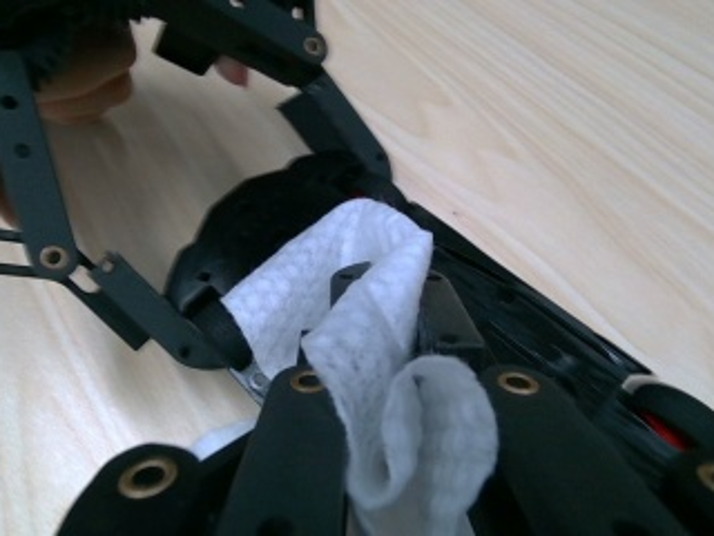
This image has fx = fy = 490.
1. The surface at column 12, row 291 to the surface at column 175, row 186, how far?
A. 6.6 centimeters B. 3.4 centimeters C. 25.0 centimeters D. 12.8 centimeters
A
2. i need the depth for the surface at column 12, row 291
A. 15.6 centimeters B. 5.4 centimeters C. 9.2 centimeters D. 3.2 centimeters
A
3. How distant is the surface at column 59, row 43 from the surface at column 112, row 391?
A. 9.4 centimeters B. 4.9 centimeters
A
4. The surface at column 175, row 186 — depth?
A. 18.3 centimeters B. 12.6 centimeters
A
